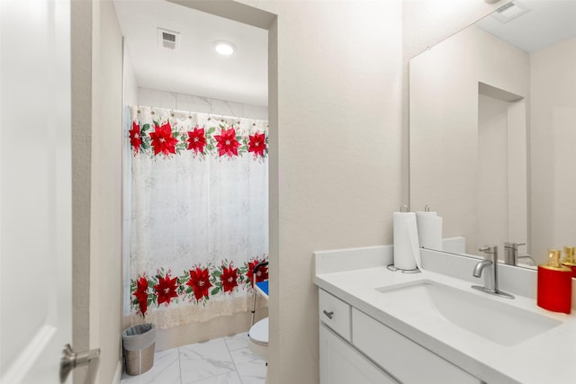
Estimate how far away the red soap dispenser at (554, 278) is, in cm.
81.6
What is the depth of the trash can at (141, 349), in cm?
190.7
